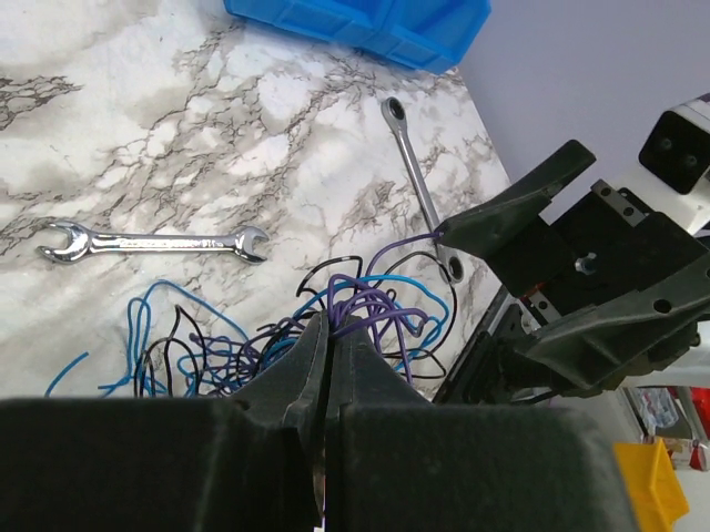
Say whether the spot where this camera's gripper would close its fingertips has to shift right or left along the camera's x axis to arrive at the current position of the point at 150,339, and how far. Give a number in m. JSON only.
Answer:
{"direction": "left", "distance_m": 0.124}

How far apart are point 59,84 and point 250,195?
14.0cm

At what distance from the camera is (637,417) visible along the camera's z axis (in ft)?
2.942

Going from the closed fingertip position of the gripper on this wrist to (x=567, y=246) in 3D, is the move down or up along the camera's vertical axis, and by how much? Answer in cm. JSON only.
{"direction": "up", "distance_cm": 3.5}

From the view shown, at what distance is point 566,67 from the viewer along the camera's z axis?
0.614 m

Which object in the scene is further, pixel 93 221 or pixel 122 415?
pixel 93 221

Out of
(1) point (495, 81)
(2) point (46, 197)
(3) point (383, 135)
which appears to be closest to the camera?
(2) point (46, 197)

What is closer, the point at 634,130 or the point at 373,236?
the point at 373,236

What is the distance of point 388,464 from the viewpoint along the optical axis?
0.030m

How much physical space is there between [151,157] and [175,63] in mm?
85

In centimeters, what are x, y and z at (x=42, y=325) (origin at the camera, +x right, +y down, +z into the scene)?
(-17.1, 2.9, 23.4)

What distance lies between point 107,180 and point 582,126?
2.084 ft

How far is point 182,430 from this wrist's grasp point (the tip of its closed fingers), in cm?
11.8

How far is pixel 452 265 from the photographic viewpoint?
1.741ft

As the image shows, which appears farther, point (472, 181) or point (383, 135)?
point (472, 181)

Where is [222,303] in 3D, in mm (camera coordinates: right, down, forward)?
(-97, 23, 311)

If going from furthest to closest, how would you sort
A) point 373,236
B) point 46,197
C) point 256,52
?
point 373,236, point 256,52, point 46,197

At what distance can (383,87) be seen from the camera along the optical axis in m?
0.517

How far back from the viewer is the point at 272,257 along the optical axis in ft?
1.149

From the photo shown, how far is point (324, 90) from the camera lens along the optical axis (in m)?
0.441

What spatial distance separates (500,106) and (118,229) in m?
0.605

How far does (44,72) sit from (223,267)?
160 millimetres

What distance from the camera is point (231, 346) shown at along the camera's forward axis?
307 millimetres

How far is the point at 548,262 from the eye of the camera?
294 mm

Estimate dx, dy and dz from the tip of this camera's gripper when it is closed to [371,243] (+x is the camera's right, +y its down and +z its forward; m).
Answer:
(0.020, -0.047, 0.290)

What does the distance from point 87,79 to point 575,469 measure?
1.123ft

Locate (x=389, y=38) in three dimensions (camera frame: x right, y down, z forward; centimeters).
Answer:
(3.4, -24.8, 46.0)
